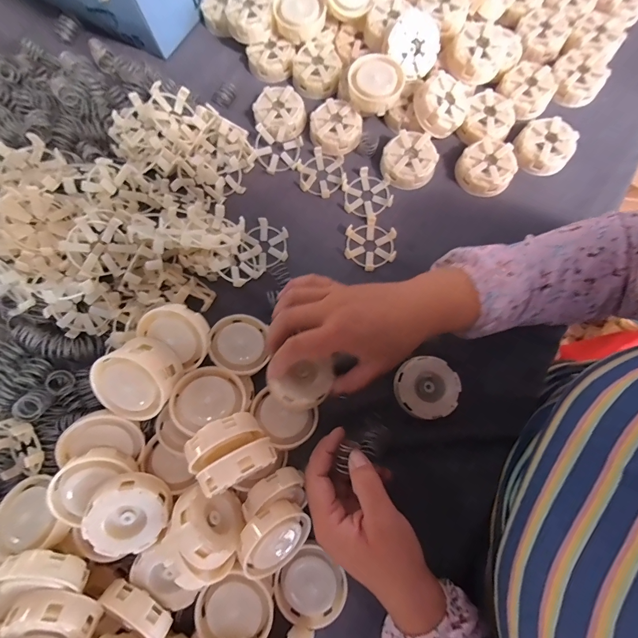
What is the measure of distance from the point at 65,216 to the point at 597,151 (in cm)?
62.2

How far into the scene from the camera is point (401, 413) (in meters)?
0.368

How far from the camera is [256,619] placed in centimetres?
29.9

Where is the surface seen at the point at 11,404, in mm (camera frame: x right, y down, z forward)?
(-298, 83, 328)

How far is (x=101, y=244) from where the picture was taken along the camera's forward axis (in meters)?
0.349

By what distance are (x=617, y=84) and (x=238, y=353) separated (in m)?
0.611

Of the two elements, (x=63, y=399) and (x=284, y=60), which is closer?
(x=63, y=399)

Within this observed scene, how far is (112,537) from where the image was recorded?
0.951 ft

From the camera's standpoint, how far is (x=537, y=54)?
46.3 cm

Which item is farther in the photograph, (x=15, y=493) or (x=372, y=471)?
(x=15, y=493)

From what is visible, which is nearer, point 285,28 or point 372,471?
point 372,471

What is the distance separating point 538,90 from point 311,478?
0.527 m

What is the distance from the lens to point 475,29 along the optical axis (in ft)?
1.349

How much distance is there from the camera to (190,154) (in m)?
0.386

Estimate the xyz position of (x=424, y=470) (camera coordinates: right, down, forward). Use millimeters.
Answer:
(115, 165, 368)

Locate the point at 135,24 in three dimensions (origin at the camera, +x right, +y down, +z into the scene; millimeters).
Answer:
(-241, -387, 443)

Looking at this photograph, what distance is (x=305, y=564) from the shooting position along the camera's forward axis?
32.6cm

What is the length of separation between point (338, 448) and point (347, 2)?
542mm

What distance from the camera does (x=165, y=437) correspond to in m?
0.329

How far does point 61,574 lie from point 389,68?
604mm

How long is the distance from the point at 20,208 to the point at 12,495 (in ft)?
0.892

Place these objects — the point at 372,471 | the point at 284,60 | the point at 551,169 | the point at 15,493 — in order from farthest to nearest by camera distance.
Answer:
the point at 284,60, the point at 551,169, the point at 15,493, the point at 372,471

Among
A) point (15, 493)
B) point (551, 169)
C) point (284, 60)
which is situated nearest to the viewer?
point (15, 493)
